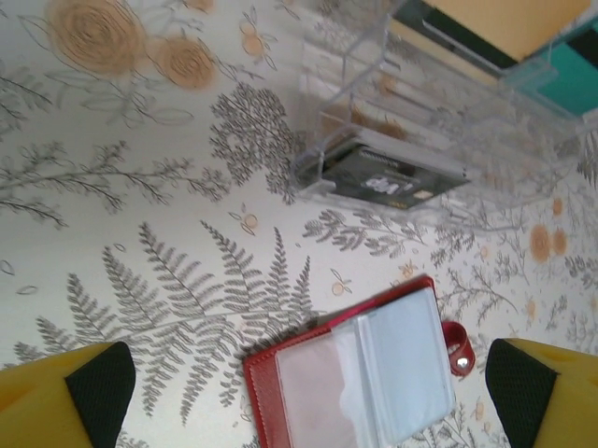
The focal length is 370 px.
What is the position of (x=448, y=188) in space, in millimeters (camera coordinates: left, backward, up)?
(-93, -229, 23)

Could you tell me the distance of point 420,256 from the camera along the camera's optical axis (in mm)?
276

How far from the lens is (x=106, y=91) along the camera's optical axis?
17.0 centimetres

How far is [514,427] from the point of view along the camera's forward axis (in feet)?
0.270

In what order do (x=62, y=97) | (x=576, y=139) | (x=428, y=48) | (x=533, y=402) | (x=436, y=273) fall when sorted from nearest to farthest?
(x=533, y=402)
(x=62, y=97)
(x=428, y=48)
(x=436, y=273)
(x=576, y=139)

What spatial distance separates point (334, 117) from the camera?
0.781 feet

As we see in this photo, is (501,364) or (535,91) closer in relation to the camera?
(501,364)

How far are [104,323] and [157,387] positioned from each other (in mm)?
41

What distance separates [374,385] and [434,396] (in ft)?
0.200

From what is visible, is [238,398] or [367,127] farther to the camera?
[367,127]

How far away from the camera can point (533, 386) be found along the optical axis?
7.5 centimetres

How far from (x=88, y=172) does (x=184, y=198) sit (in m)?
0.044

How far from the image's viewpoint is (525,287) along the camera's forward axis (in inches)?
13.75

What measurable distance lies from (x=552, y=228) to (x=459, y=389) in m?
0.210

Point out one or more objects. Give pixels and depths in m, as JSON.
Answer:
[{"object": "floral table", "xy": [140, 233], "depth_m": 0.175}, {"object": "red card holder", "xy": [356, 373], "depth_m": 0.227}]

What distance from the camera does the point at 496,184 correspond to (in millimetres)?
330

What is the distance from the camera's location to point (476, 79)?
8.07 inches

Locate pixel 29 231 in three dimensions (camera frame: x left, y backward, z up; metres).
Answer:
(0.116, -0.153, -0.003)
